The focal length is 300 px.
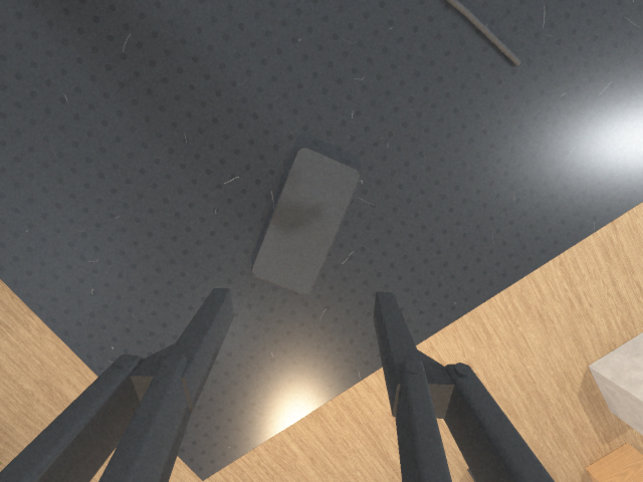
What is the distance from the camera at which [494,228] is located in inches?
14.70

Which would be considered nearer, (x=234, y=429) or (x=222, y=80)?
(x=222, y=80)

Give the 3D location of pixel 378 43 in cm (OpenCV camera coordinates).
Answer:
(6.0, -20.8, 31.9)

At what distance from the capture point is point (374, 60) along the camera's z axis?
32.2 cm

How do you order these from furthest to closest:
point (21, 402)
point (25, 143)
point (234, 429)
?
1. point (21, 402)
2. point (234, 429)
3. point (25, 143)

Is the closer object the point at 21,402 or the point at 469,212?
the point at 469,212

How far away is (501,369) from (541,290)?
0.41 m

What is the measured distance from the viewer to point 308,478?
1461mm

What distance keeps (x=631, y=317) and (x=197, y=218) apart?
197.8 centimetres

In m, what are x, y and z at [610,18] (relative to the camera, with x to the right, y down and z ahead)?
(0.318, -0.245, 0.334)

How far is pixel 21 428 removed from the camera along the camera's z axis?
127.8 centimetres

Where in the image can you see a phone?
(305, 220)

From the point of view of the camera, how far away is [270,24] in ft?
1.01

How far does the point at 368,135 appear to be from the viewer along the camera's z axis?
337mm

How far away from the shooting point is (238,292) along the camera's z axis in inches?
14.25

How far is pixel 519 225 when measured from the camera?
37.6cm

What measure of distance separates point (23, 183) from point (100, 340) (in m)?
0.19

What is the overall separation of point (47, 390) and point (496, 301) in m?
1.95
